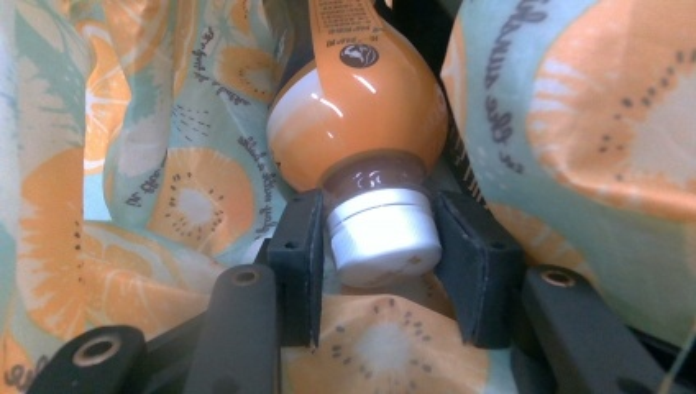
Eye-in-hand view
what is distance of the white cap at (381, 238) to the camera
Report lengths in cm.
approx. 8.8 cm
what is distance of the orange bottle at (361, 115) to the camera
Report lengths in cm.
approx. 12.3 cm
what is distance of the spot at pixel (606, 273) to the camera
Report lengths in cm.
approx. 6.9 cm
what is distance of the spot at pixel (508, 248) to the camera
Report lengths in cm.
approx. 7.2 cm
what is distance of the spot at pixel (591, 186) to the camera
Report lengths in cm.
approx. 7.2 cm
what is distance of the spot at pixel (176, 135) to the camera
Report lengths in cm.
approx. 14.0 cm
